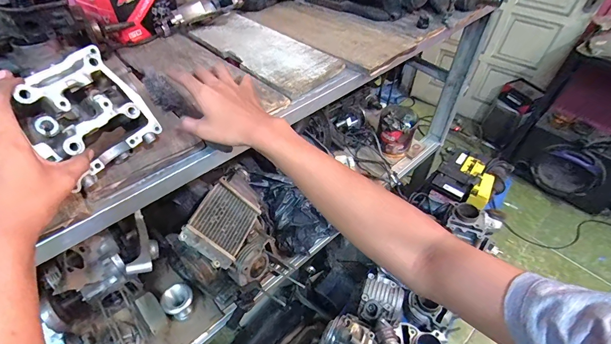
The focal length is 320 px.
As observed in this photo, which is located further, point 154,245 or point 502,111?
point 502,111

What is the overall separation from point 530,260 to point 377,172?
92.5 cm

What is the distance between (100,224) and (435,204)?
97.7cm

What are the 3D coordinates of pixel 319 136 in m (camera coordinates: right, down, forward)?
(0.052, -0.132, 1.189)

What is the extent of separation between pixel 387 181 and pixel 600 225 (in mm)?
1197

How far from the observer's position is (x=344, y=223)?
38.1 cm

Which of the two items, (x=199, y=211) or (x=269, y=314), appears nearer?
(x=199, y=211)

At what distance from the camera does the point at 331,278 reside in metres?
1.27

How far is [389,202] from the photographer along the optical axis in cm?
36.3

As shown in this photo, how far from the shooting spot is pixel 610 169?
149.2cm

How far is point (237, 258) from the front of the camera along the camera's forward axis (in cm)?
76.3

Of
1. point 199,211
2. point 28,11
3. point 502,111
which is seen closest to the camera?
point 28,11

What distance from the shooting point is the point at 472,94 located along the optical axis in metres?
2.03

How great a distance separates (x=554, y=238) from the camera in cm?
157.7

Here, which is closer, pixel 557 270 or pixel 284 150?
pixel 284 150

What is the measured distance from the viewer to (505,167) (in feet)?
3.94

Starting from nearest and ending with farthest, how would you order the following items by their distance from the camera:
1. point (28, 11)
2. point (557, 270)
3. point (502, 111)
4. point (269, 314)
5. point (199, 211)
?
1. point (28, 11)
2. point (199, 211)
3. point (269, 314)
4. point (557, 270)
5. point (502, 111)

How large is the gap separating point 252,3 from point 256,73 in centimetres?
34.0

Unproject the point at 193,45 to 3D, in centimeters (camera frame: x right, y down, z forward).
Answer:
(-25.4, -28.6, 73.4)

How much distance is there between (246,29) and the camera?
782mm

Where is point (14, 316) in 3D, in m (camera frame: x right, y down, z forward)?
(-0.206, 0.102, 0.229)

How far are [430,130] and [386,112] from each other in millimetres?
220

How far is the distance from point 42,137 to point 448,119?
1325mm
